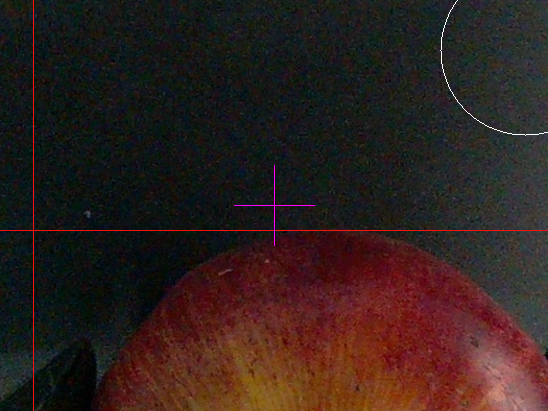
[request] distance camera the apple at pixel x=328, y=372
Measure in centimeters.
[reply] Approximately 7.2 centimetres
